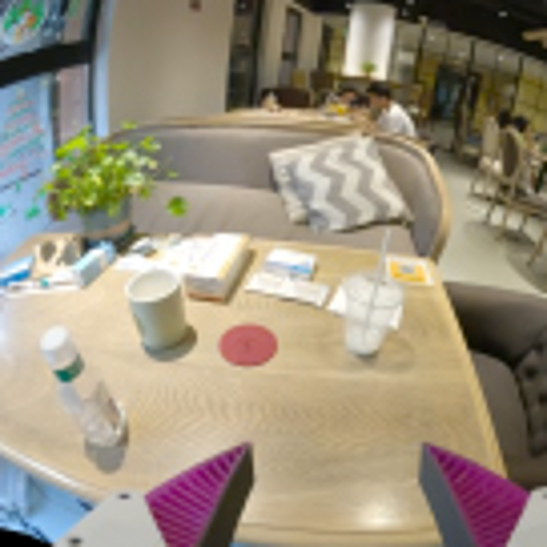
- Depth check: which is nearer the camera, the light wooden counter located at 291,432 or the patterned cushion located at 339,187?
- The light wooden counter
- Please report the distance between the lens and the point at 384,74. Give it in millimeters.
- 4395mm
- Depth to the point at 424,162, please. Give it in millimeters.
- 1343mm
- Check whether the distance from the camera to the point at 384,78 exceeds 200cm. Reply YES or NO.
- YES
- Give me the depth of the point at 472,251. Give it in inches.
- 92.1in
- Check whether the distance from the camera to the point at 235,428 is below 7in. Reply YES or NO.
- NO
